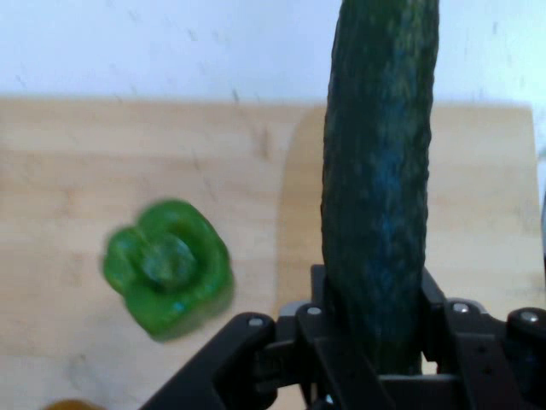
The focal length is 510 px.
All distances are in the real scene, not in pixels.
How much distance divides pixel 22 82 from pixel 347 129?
35.9cm

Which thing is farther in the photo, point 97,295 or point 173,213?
point 97,295

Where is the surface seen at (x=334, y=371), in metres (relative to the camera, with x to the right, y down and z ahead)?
(0.012, 0.034, 0.104)

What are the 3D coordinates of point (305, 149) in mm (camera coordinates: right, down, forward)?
(23, -39, 371)

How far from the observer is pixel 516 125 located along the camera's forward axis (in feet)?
1.197

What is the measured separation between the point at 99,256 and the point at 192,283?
0.374ft

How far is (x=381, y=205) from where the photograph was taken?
0.139 meters

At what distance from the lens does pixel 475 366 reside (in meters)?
0.104

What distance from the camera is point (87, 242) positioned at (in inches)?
14.36

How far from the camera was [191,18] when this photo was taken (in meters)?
0.418

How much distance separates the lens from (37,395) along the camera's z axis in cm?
34.2

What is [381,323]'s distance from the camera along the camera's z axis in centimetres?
14.5

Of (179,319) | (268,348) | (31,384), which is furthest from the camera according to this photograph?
(31,384)

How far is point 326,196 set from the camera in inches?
5.95

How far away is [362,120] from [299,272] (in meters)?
0.222

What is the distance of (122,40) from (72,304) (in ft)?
0.689

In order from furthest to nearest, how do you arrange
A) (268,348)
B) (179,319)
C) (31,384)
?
1. (31,384)
2. (179,319)
3. (268,348)

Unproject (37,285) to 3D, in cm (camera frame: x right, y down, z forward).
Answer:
(-16.3, 5.6, 36.0)

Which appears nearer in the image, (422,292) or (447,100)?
(422,292)

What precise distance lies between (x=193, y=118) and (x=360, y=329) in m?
0.271

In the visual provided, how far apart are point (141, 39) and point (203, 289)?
9.32 inches

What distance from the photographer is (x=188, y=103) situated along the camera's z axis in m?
0.388

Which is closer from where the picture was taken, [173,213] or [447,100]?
[173,213]
